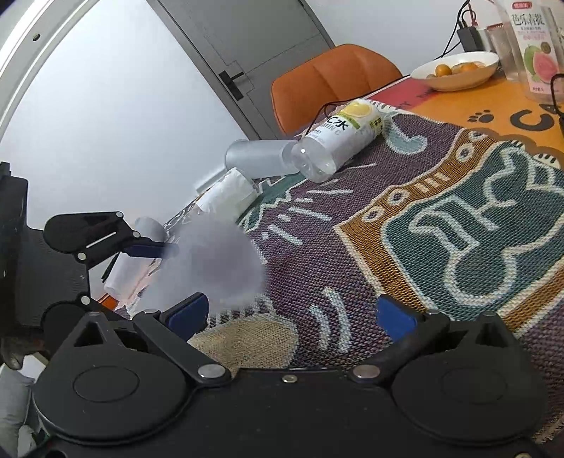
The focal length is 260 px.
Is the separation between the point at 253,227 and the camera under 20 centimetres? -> no
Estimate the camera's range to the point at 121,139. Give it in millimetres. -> around 1601 millimetres
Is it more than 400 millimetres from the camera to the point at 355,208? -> no
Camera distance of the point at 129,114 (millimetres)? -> around 1535 millimetres
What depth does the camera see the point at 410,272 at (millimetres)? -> around 166 millimetres
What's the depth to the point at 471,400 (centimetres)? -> around 3.5 centimetres
